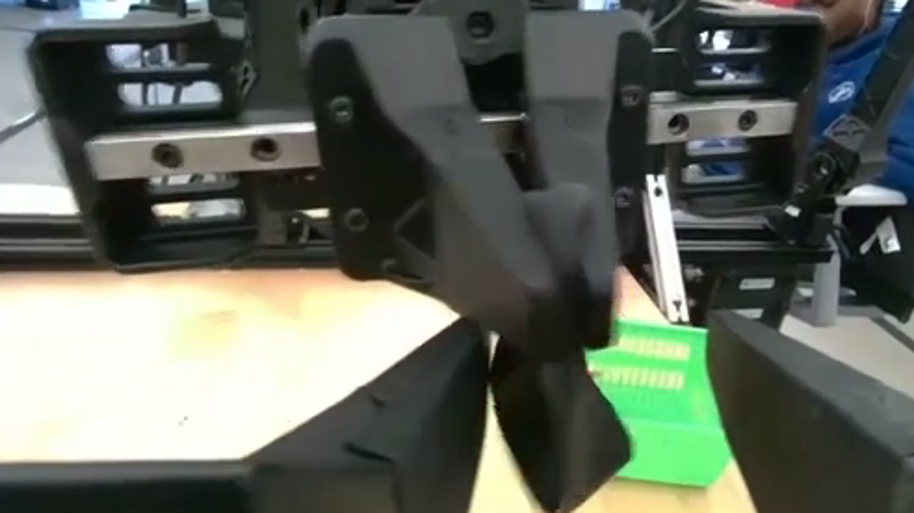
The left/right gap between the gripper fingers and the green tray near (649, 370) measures 7 cm to the right.
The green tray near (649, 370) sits 45 cm from the camera.
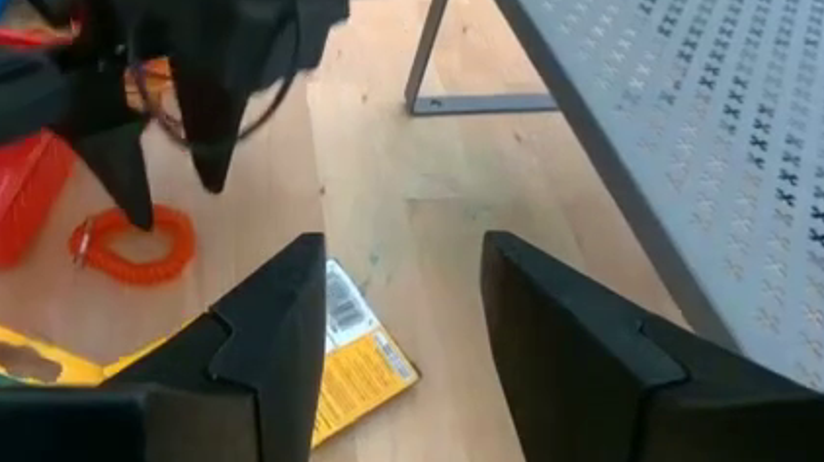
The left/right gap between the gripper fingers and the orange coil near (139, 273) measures 11 cm to the left.
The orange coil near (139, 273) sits 30 cm from the camera.
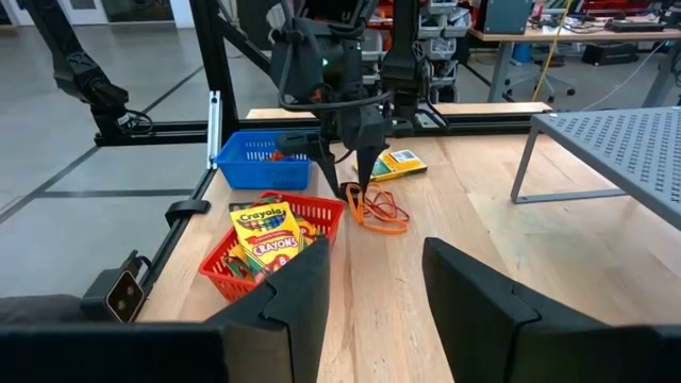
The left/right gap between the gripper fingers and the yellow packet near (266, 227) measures 10 cm to the left.
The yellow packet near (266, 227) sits 39 cm from the camera.
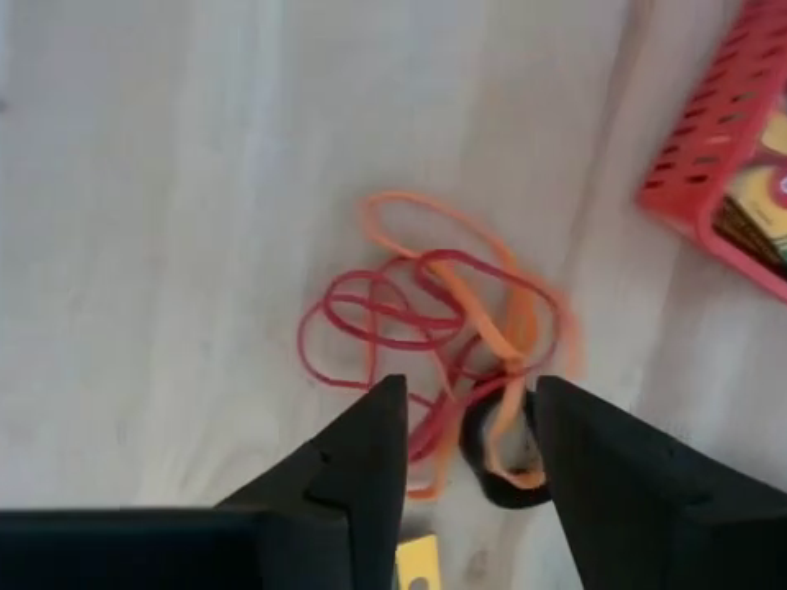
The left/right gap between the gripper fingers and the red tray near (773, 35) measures 9 cm to the right.
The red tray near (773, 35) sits 16 cm from the camera.
